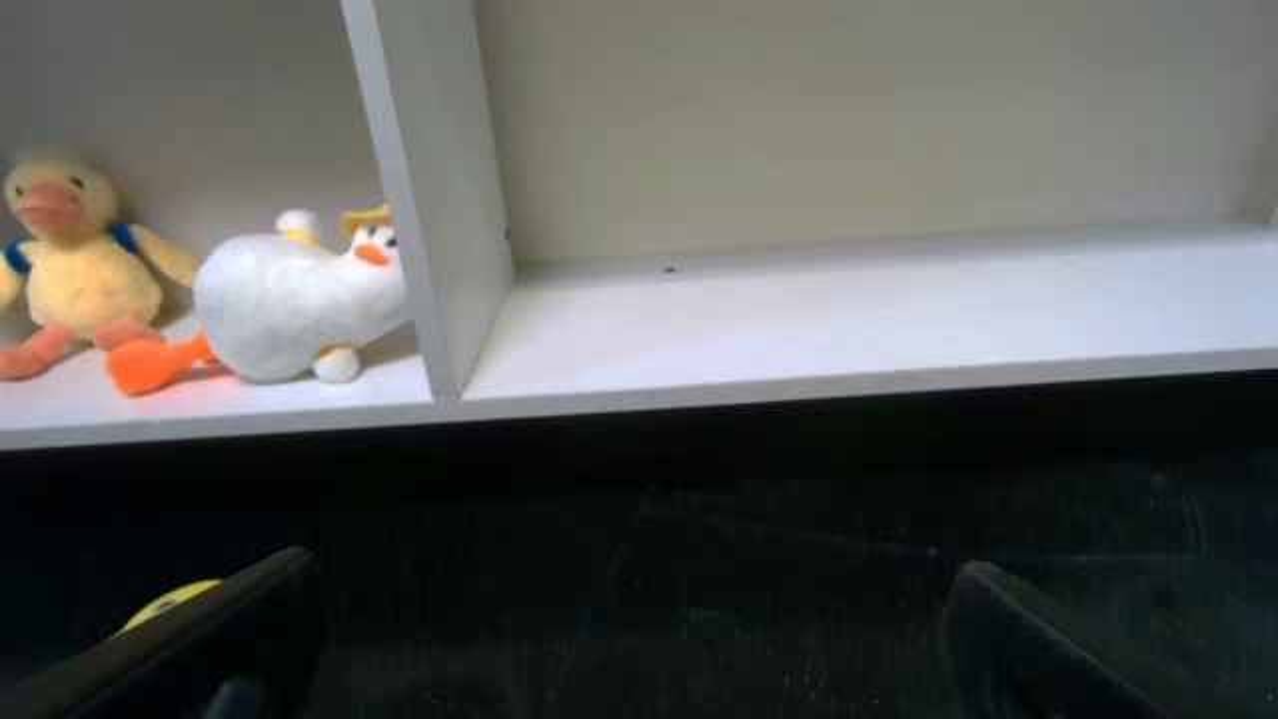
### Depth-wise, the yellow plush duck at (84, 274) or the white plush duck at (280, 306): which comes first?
It looks like the white plush duck is nearer.

